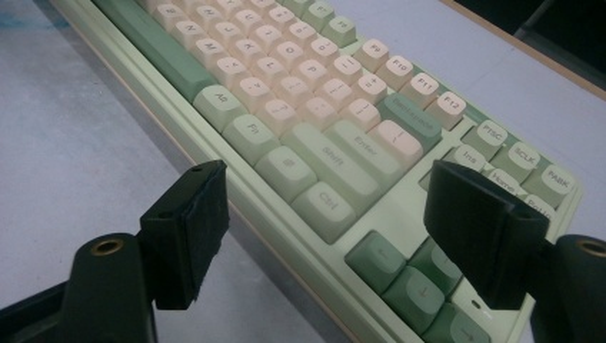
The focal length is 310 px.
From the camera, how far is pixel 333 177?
0.444ft

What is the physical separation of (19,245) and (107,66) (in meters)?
0.11

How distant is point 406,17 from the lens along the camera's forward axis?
1.083ft

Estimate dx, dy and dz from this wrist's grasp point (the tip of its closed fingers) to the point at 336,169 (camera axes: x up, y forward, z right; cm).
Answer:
(0.7, 2.4, 0.6)

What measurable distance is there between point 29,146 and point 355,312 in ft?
0.52

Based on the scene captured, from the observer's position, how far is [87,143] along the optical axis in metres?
0.15

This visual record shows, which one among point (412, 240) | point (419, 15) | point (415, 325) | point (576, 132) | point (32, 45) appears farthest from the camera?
point (419, 15)

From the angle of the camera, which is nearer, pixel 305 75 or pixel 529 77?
pixel 305 75

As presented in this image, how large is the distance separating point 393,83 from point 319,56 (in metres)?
0.05

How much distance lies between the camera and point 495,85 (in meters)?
0.29

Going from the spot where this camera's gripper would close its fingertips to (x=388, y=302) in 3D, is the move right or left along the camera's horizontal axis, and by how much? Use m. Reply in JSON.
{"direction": "right", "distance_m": 0.023}

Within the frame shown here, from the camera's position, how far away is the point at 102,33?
0.555ft

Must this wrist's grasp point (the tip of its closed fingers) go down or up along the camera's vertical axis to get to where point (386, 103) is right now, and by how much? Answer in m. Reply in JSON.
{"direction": "up", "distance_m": 0.043}

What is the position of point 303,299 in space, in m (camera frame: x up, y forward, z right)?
(-0.053, 0.130, 0.001)

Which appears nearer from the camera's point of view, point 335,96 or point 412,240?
point 412,240

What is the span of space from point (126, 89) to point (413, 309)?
0.588ft

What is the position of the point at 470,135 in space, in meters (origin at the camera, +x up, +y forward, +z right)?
(0.020, 0.172, 0.094)

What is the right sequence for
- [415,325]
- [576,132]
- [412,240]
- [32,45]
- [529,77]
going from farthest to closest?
1. [529,77]
2. [576,132]
3. [32,45]
4. [412,240]
5. [415,325]

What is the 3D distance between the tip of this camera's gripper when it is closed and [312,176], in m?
0.02

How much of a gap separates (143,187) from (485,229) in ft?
0.44

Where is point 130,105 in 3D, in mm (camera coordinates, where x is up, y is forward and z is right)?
(36, 168, -93)

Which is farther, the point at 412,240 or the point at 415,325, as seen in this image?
the point at 412,240

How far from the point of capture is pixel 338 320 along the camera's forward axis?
12.2 centimetres

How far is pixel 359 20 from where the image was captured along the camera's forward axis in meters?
0.30

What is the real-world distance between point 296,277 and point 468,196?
0.08 meters

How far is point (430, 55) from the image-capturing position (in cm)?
29.1

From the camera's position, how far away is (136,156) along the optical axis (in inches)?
5.89
